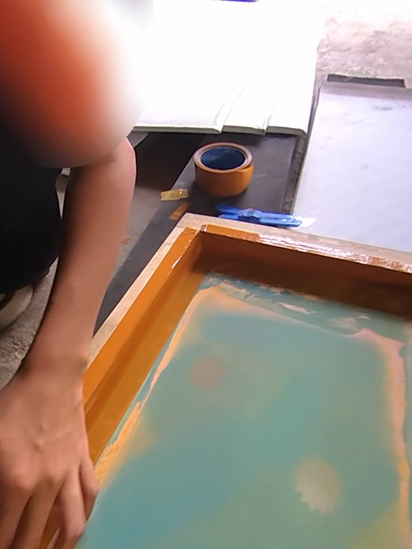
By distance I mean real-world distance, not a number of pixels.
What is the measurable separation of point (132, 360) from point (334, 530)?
22.3 centimetres

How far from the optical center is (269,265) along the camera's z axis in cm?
44.0

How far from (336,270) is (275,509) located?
259 millimetres

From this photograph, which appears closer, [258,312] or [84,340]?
[84,340]

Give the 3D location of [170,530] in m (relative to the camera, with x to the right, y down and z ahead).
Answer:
(-0.027, 0.194, 0.251)

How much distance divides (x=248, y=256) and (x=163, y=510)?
0.293 meters

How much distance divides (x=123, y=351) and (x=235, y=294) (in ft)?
0.491

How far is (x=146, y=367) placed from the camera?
0.347 m

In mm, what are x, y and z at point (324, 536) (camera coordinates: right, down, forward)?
(87, 193, 243)

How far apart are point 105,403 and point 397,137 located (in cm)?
72.7

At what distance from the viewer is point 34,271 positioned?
1.725ft

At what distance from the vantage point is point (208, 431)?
30.3 cm

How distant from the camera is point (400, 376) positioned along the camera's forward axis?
323 millimetres

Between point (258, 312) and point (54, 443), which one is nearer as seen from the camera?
point (54, 443)

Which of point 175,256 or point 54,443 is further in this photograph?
point 175,256

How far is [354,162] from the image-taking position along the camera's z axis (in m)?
0.647

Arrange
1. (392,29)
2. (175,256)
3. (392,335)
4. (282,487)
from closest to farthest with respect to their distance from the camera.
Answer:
(282,487) < (392,335) < (175,256) < (392,29)

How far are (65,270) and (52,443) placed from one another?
13.0 centimetres

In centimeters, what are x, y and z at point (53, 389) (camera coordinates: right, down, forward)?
(-11.4, 8.6, 24.7)

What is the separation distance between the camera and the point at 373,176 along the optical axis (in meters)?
0.604

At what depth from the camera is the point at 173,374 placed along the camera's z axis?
0.341 metres

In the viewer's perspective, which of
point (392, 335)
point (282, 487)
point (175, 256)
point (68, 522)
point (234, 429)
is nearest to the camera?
point (68, 522)

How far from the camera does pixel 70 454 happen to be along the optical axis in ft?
0.805
